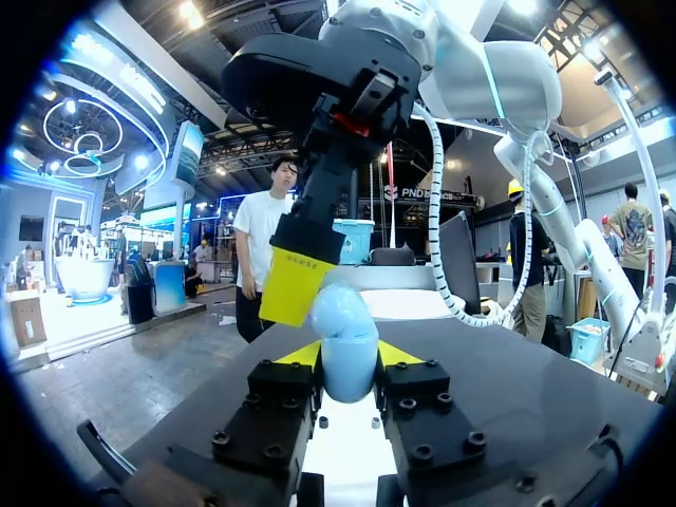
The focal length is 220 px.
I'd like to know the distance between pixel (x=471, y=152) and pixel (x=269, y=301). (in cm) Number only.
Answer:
533.8
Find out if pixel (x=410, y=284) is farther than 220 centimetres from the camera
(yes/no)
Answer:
No
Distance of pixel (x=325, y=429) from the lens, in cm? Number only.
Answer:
19.3
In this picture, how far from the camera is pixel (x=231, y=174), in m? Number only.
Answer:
5.530
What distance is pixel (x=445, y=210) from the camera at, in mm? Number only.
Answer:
4989
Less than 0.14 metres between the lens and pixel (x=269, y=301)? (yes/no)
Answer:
Yes
